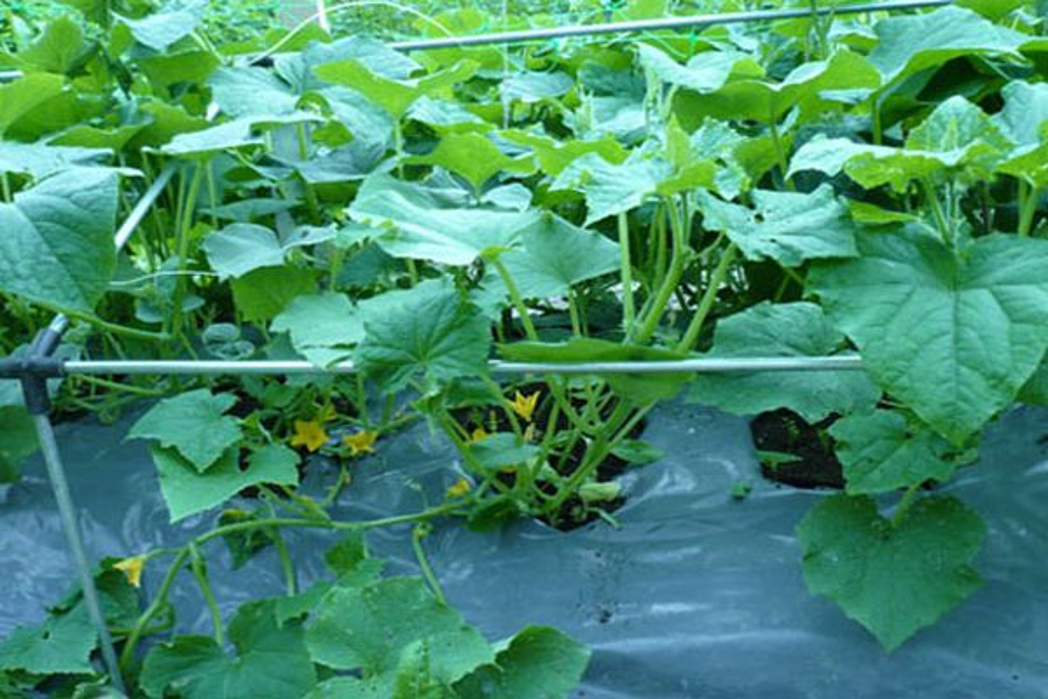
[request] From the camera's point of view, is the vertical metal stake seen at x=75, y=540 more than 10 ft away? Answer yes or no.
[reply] no
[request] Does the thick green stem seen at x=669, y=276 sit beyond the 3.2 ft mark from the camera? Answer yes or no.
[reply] yes
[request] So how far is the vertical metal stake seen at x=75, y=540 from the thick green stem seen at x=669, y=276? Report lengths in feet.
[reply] 2.4
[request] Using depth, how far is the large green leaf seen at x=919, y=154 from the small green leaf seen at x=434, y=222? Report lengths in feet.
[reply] 1.7
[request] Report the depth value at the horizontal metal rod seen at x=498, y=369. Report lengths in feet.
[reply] 6.4
